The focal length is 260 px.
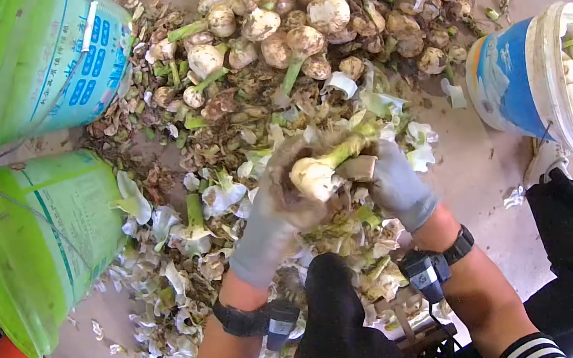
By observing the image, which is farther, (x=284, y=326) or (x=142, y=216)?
(x=142, y=216)

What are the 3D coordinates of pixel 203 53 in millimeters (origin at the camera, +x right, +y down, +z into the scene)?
(-135, -190, 362)

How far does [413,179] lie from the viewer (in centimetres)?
25.5

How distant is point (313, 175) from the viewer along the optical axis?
0.876ft

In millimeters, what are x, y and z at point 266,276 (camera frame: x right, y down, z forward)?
(-26, 108, 282)

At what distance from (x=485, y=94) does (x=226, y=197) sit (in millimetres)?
510

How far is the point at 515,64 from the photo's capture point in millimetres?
265

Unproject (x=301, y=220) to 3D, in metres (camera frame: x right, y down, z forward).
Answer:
(0.014, 0.040, 0.250)

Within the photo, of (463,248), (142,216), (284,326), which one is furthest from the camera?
(142,216)

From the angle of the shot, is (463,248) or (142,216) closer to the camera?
(463,248)

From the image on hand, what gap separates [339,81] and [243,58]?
0.515 feet

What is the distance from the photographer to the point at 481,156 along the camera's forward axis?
45.1 cm

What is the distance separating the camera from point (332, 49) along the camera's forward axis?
1.355 feet

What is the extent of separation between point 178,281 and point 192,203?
0.162 m

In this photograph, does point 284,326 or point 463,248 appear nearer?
point 463,248

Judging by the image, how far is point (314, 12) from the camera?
32.6 cm

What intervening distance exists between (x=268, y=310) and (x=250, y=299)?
0.025 metres

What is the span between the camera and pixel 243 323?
0.269m

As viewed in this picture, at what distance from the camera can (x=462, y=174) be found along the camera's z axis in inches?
18.21

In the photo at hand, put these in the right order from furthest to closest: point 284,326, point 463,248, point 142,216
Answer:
1. point 142,216
2. point 284,326
3. point 463,248

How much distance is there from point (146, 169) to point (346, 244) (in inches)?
16.13

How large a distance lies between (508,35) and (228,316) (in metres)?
0.590

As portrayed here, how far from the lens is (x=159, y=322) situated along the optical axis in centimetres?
48.9
